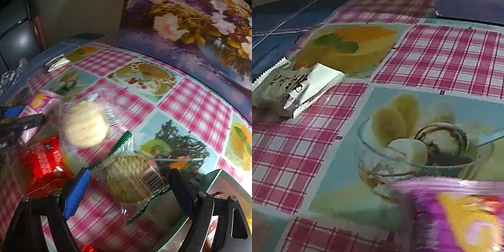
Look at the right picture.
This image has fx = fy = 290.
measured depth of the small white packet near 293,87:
229 millimeters
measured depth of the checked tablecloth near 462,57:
254 millimeters
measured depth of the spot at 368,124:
208 millimeters
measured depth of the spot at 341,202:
166 millimeters
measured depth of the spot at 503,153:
168 millimeters
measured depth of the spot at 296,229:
159 millimeters
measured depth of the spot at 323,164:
190 millimeters
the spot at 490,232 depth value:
98 millimeters
